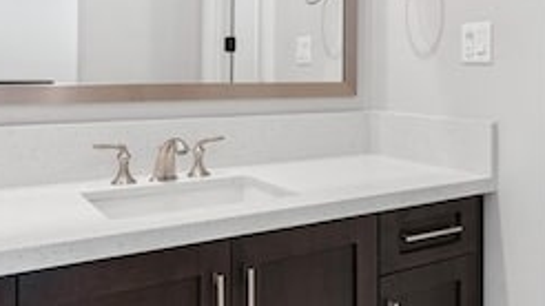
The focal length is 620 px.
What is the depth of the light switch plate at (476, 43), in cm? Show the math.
Opposite edges: (476, 21), (476, 65)
Physical size ≈ 12.6 cm
Size in the image = 65 − 21 = 44 px
Distance = focal length × physical size / size in the image = 620 × 12.6 / 44 = 177.5 cm
